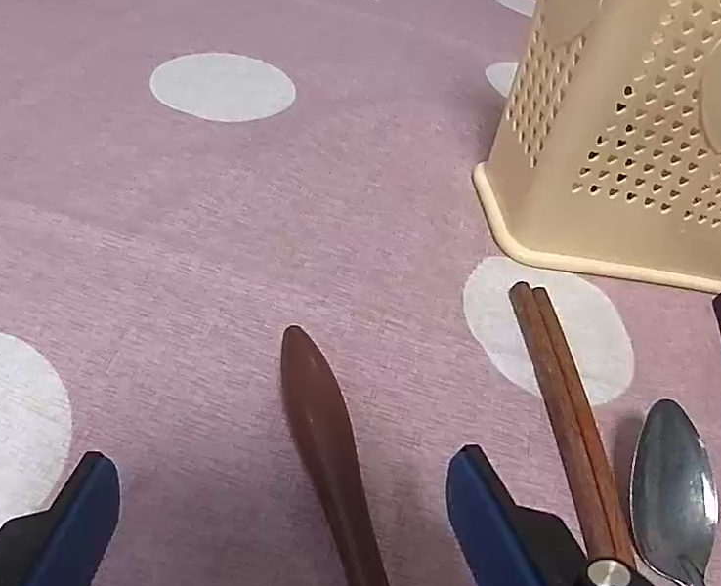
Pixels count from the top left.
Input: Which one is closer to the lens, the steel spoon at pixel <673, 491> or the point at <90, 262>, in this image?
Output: That would be the steel spoon at pixel <673, 491>.
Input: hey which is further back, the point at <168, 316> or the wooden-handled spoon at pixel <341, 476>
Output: The point at <168, 316> is farther.
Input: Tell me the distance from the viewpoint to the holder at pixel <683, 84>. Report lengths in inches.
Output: The holder at pixel <683, 84> sits about 6.6 in away.
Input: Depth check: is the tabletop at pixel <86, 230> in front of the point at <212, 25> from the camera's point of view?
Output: yes
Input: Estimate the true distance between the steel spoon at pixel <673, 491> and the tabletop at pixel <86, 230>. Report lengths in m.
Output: About 0.205 m, straight-line.
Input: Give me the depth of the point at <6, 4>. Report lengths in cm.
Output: Roughly 30.0 cm.
